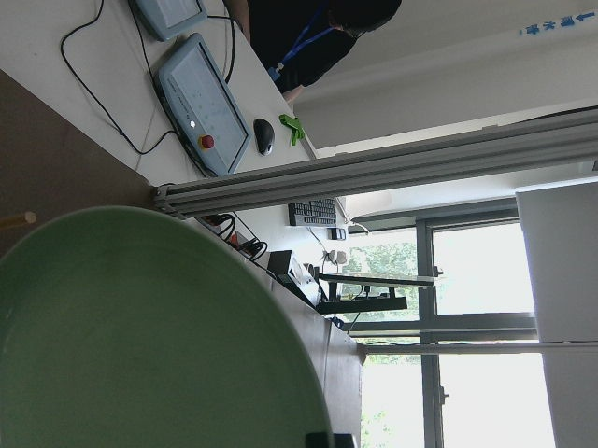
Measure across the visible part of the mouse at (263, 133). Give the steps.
Real size ≈ 10.5 cm
Endpoints: (261, 118), (268, 154)
Apparent size = √((268 − 261)² + (154 − 118)²) = 37 px
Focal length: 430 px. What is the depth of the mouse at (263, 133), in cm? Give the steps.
Distance = focal length × real size ÷ apparent size = 430 × 10.5 ÷ 37 = 122.0 cm
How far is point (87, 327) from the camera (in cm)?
20.4
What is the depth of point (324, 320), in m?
1.337
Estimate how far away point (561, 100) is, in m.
2.127
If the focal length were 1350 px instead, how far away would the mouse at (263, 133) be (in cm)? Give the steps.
Distance = focal length × real size ÷ apparent size = 1350 × 10.5 ÷ 37 = 383.1 cm
